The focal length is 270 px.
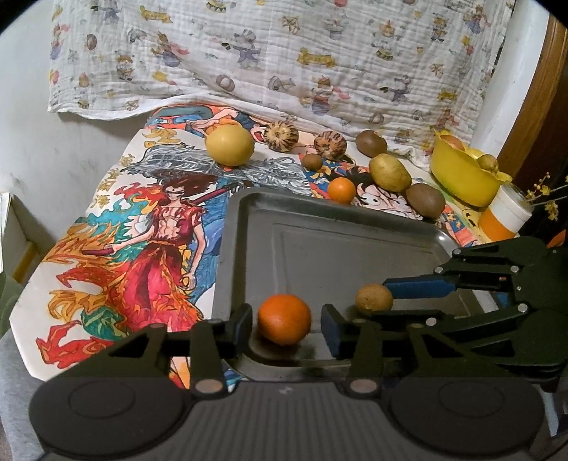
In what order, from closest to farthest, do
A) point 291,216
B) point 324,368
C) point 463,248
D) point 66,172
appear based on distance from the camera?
point 324,368, point 463,248, point 291,216, point 66,172

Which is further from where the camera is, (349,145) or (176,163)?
(349,145)

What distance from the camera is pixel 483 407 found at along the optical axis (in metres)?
0.04

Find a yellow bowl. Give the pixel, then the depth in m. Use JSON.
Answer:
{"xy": [461, 177], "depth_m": 0.421}

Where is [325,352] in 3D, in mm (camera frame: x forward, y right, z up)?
(173, 28, -75)

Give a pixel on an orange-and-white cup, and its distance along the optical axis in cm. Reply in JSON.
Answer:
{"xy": [503, 216], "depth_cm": 34.5}

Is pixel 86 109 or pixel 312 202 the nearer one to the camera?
pixel 312 202

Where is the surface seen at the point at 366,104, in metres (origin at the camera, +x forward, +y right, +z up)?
(0.451, 0.160, 0.283)

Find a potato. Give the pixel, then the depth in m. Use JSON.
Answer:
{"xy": [389, 172], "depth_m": 0.365}

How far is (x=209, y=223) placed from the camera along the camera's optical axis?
0.24 m

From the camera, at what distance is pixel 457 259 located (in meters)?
0.18

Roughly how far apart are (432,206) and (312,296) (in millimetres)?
262

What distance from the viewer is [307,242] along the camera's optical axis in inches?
9.98

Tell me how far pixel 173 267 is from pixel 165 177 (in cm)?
12.6

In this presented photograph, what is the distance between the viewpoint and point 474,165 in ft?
1.24

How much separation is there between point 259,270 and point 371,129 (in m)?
0.44

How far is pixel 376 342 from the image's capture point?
83 mm

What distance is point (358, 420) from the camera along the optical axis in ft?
0.15

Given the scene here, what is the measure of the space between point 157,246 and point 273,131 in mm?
256

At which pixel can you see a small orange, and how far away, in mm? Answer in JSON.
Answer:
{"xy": [341, 190], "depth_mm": 311}

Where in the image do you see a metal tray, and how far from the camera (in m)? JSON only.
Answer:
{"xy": [248, 198], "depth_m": 0.267}

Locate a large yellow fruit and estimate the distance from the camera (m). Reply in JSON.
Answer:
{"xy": [229, 146], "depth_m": 0.303}

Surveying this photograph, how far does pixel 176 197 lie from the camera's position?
0.806ft
